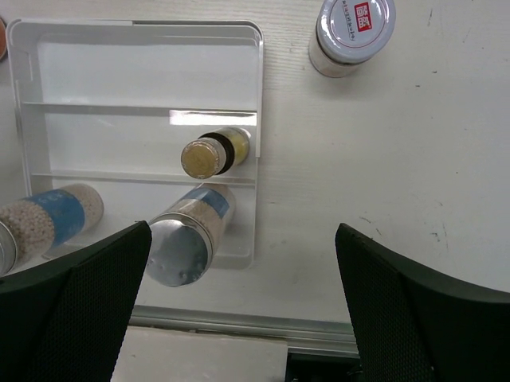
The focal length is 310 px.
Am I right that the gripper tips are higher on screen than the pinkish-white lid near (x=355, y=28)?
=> no
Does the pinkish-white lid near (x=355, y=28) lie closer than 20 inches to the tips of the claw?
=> yes
